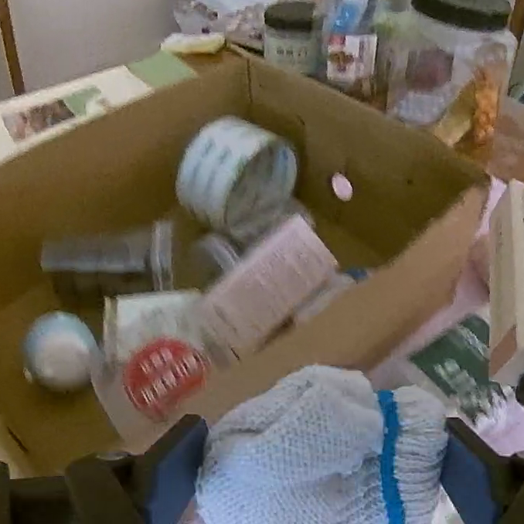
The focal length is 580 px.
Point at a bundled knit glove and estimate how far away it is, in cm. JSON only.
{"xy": [324, 478], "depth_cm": 12.2}
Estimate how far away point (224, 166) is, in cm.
36.8
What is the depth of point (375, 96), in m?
0.598
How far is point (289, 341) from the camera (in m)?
0.237
